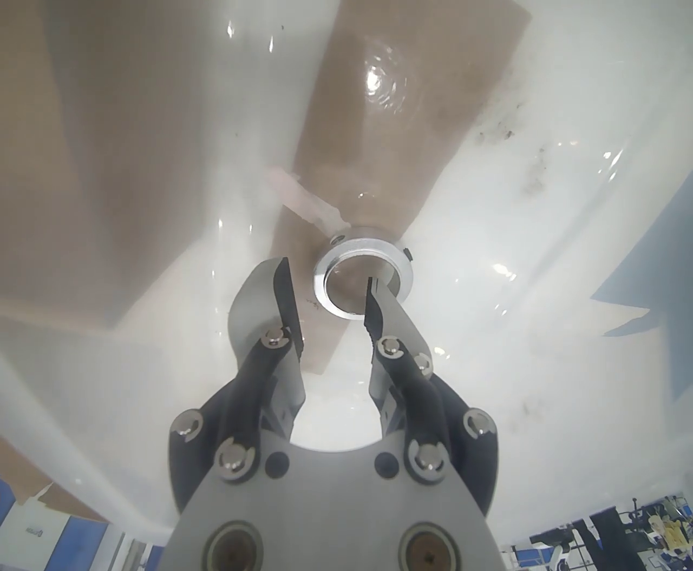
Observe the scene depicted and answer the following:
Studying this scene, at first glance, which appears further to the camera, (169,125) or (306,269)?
(306,269)

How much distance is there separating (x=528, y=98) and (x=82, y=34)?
0.17 meters

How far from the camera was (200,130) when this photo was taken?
10.0 centimetres

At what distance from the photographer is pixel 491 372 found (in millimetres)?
189

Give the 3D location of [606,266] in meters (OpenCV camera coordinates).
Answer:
(0.151, -0.010, 0.135)

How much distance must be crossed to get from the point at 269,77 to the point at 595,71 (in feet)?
0.41

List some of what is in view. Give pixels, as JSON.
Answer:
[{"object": "clear tray", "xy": [541, 325]}]

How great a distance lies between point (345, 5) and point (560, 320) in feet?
0.65

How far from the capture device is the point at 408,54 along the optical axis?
88 millimetres

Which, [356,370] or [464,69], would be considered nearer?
[464,69]

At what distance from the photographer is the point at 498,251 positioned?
0.438ft

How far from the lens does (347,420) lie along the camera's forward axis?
0.780 feet

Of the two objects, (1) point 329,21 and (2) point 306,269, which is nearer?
(1) point 329,21

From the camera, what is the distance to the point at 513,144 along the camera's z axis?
104 millimetres

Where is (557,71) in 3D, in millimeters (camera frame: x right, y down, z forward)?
(83, -80, 88)

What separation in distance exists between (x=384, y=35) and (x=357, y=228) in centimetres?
7.3

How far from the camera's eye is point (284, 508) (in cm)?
5.1

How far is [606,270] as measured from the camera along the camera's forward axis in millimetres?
136
